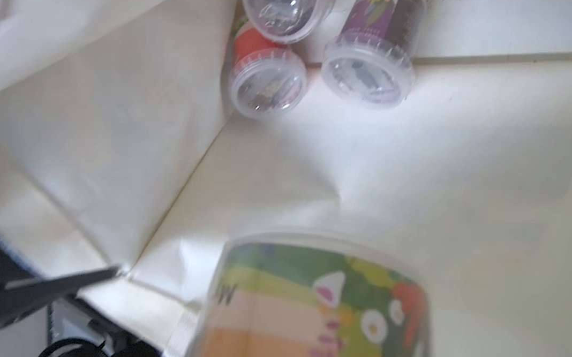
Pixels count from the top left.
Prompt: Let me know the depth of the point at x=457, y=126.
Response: 27.3 cm

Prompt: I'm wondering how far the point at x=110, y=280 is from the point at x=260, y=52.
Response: 19.5 cm

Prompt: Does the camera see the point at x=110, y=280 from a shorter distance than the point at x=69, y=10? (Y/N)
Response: N

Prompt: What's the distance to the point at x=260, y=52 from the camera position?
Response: 29.8 cm

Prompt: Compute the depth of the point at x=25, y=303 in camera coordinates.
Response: 19.0 cm

